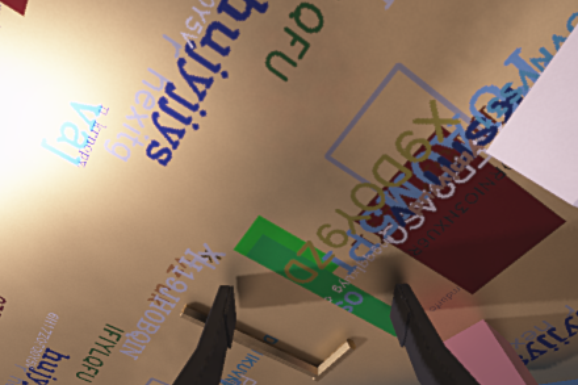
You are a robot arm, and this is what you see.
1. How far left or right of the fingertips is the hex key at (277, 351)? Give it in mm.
left by 15 millimeters
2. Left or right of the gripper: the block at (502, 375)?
right
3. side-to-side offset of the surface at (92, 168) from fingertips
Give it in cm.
left by 7.8 centimeters
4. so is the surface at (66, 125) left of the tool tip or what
yes
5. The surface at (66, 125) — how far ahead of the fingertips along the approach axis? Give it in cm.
approximately 0.5 centimeters
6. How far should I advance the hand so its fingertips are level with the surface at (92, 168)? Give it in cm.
approximately 0.5 centimeters
